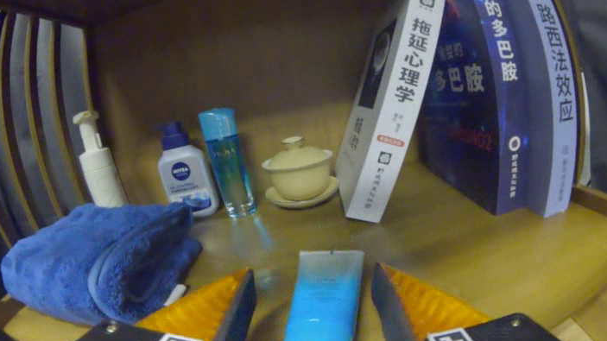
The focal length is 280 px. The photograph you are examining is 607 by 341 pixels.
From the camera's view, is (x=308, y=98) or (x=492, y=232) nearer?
(x=492, y=232)

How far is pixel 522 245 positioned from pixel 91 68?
56.8 cm

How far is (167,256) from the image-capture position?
0.620 feet

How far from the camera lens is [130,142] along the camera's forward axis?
36.6 centimetres

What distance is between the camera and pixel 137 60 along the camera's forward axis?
0.332 m

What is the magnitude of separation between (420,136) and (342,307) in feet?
1.006

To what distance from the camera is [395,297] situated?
10.8cm

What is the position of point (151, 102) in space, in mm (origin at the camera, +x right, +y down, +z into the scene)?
(-218, -110, 353)

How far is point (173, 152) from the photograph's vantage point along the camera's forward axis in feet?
1.025

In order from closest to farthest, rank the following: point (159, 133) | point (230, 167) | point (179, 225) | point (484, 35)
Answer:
1. point (484, 35)
2. point (179, 225)
3. point (230, 167)
4. point (159, 133)

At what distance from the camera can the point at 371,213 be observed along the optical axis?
0.243m

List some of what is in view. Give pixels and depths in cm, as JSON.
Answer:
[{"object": "lidded cup", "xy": [298, 169], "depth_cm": 28.7}, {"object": "blue tube", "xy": [321, 312], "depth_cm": 11.5}, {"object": "towel", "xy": [101, 260], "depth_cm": 12.7}]

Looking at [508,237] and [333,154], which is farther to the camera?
[333,154]

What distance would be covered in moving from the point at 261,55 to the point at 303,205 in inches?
9.17

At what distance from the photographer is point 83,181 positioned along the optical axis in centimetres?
28.4

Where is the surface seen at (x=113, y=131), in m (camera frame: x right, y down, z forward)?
(-0.291, -0.065, 0.358)

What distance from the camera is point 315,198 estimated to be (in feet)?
0.971
